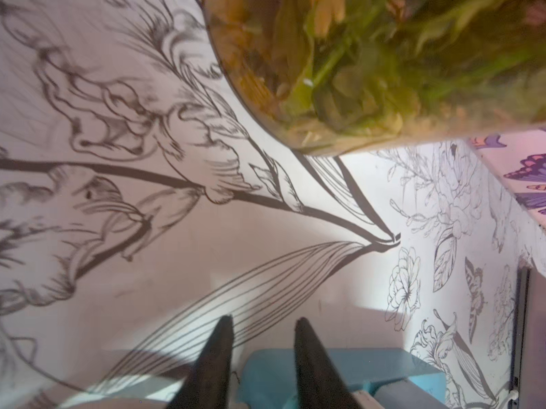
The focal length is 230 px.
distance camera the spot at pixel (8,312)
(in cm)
Roughly 7.1 cm.

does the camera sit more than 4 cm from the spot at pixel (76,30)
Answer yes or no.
Yes.

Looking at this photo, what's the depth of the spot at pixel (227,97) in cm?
Close to 11.1 cm.

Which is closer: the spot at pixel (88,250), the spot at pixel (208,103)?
The closer one is the spot at pixel (88,250).

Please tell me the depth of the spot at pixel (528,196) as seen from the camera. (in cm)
The camera is 44.7 cm from the spot at pixel (528,196).

